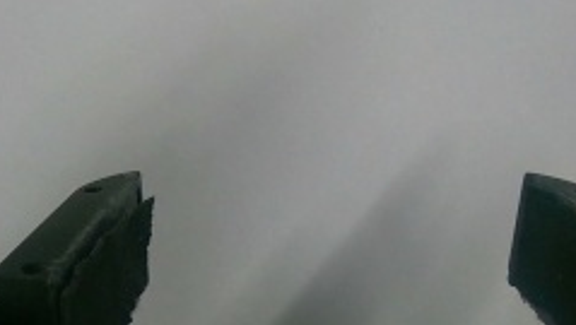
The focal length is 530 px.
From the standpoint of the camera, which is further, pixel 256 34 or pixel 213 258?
pixel 256 34

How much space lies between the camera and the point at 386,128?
16.6cm

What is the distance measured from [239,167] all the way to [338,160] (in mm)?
31

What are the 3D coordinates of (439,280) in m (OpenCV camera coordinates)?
(0.044, 0.034, 0.151)

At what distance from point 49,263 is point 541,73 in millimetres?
161

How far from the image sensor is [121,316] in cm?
8.5

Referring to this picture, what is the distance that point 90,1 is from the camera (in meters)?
0.181

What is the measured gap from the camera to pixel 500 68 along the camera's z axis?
0.569 feet

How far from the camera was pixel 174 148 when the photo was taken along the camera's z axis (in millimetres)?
164

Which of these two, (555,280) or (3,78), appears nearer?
(555,280)

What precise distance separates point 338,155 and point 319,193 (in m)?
0.014

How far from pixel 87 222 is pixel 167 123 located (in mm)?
91

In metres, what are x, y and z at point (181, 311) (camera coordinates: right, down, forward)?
(-0.030, 0.043, 0.148)

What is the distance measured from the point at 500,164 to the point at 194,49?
105 millimetres

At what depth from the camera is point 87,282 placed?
7.3cm

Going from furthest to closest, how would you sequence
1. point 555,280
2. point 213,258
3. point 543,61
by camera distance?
point 543,61 > point 213,258 > point 555,280

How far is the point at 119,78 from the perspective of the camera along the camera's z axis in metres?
0.171

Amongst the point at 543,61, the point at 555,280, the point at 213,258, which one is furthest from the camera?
the point at 543,61

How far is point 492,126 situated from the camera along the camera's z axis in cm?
16.7

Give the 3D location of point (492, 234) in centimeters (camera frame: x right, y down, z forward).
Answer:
(6.1, 2.2, 15.6)

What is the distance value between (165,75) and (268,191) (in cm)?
5.2

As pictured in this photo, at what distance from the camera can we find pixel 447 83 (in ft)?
0.563

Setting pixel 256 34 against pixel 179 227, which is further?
pixel 256 34
